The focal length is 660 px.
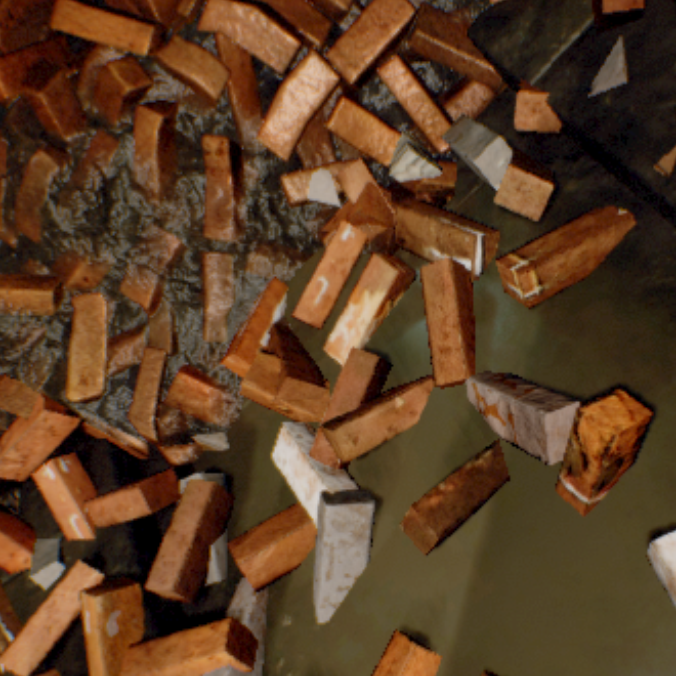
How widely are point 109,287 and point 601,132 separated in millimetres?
1475

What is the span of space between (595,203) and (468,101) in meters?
0.57

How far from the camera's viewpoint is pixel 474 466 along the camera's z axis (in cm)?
144

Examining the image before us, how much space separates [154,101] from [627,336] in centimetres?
139

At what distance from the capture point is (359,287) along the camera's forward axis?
1.83 meters

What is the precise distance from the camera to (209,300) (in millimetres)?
2155

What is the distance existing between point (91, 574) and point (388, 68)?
5.45 feet

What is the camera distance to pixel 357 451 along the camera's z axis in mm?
1614

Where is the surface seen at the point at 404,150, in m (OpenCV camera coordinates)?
(0.20, -0.51, 1.91)

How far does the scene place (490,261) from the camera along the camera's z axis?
1718mm

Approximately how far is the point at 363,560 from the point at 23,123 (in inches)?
59.1

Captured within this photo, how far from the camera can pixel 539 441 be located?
4.36 feet

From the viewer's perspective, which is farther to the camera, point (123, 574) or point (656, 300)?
point (123, 574)

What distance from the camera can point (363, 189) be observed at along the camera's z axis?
76.3 inches

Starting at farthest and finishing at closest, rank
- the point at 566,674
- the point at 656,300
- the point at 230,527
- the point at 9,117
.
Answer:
the point at 9,117
the point at 230,527
the point at 656,300
the point at 566,674

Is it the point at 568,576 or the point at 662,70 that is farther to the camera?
the point at 662,70

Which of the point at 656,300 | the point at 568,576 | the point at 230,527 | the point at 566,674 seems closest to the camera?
the point at 566,674

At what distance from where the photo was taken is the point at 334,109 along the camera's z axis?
1995 mm

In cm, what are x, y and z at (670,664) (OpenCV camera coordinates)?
(62, 60, 107)

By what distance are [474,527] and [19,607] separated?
1.50 meters

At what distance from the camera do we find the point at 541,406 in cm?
133

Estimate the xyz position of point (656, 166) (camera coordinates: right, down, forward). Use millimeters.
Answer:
(687, -364, 1367)

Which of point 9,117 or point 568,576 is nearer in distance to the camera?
point 568,576
